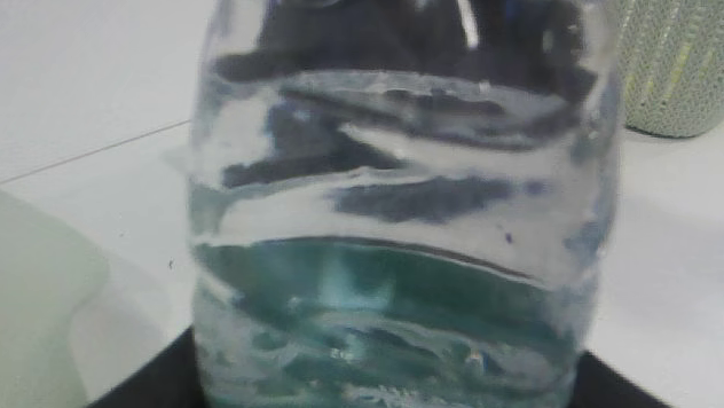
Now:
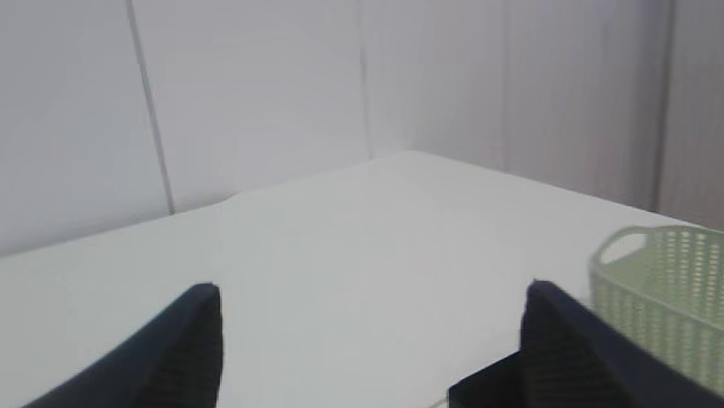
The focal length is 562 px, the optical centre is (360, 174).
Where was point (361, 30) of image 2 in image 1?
out of view
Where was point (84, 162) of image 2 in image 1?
out of view
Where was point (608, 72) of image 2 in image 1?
out of view
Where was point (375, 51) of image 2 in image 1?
out of view
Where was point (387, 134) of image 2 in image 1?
out of view
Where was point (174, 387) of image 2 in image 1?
on the gripper
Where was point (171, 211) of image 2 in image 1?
out of view
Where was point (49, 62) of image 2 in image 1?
out of view
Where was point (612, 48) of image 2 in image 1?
out of view
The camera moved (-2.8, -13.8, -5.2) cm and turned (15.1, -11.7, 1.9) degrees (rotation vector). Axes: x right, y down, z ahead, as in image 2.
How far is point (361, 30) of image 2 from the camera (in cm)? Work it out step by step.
Same point in image 1: out of view, so can't triangulate
Depth by eye ≈ 102.0 cm
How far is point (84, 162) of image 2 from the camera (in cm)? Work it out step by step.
Same point in image 1: out of view, so can't triangulate
Depth by eye ≈ 80.1 cm
